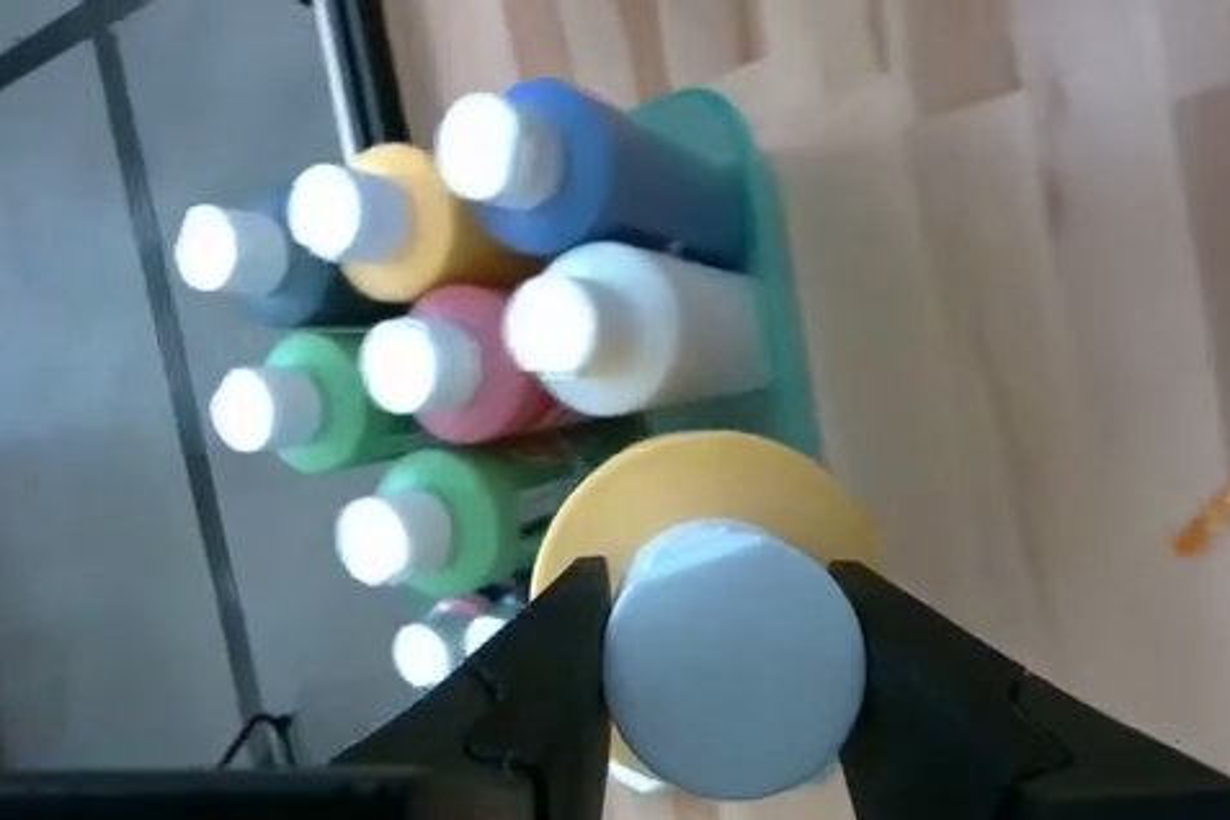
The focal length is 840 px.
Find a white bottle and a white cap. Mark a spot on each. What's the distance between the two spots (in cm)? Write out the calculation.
White bottle: pixel (630, 323), depth ≈ 22.7 cm
White cap: pixel (498, 145), depth ≈ 21.1 cm
Offset across the image ≈ 5.4 cm
Depth offset = 22.7 − 21.1 = 1.6 cm
Total distance = √(offset across the image² + depth offset²) = √(5.4² + 1.6²) = 5.6 cm
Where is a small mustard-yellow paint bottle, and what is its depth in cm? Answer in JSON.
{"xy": [377, 217], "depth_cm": 24.2}
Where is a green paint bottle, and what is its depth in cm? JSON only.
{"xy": [292, 408], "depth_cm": 26.6}
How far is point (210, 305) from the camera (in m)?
1.662
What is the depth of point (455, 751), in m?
0.061
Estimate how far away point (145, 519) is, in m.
1.830
